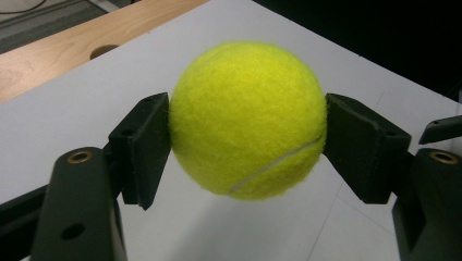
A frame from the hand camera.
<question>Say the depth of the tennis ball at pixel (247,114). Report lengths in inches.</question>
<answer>about 3.4 in</answer>
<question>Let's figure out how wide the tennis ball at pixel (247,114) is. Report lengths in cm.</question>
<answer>about 6.6 cm</answer>
